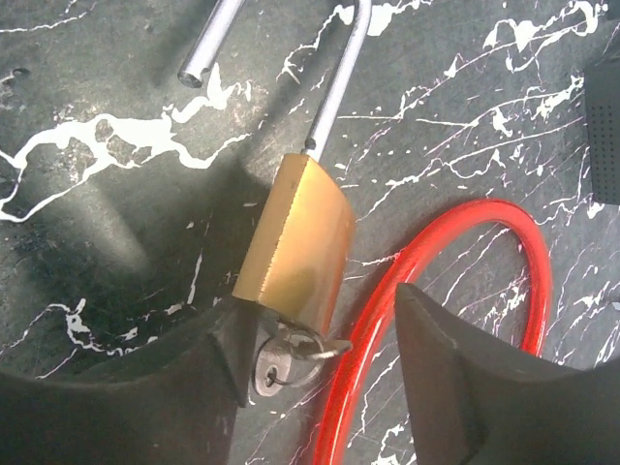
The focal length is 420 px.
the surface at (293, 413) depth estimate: 7.0 inches
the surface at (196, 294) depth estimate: 5.7 inches
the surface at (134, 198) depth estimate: 5.1 inches
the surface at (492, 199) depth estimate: 8.6 inches
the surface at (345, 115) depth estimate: 6.5 inches
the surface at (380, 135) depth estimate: 6.9 inches
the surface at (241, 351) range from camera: 4.6 inches
